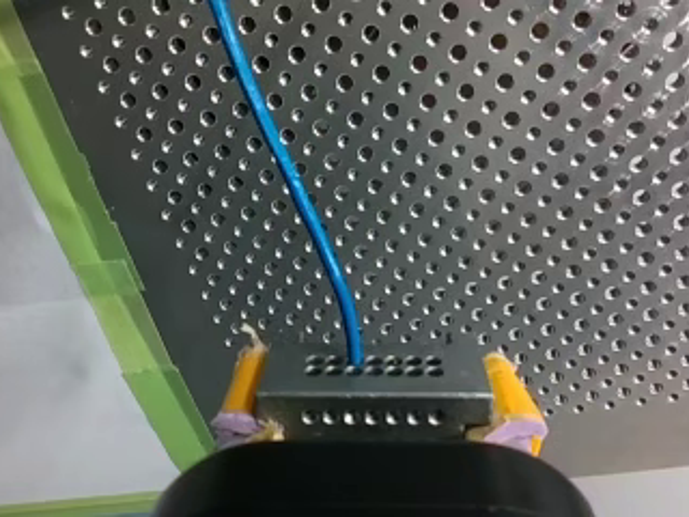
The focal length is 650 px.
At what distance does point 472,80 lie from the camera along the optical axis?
33.3 cm

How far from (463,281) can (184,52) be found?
0.670 feet

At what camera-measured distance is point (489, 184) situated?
0.360 m

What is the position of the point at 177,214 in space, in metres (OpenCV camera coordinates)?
(-0.101, -0.027, 0.399)

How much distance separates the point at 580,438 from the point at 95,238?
35.2 centimetres

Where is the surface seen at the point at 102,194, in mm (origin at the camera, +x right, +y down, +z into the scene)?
(-146, -38, 400)

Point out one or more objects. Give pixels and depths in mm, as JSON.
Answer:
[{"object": "white sheet", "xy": [5, 356], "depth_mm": 493}]

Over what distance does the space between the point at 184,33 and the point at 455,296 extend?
0.215m

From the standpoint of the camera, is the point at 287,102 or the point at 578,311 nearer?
the point at 287,102

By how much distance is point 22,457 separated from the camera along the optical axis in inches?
21.68

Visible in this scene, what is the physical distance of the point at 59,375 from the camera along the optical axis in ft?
1.610

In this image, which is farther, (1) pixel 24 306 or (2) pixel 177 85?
(1) pixel 24 306

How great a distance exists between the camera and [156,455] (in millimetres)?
523

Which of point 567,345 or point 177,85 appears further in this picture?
point 567,345

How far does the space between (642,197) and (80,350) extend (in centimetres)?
38.6

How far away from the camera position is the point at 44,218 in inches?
16.42

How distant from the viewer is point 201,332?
0.446m

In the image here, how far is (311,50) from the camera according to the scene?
33.7 cm
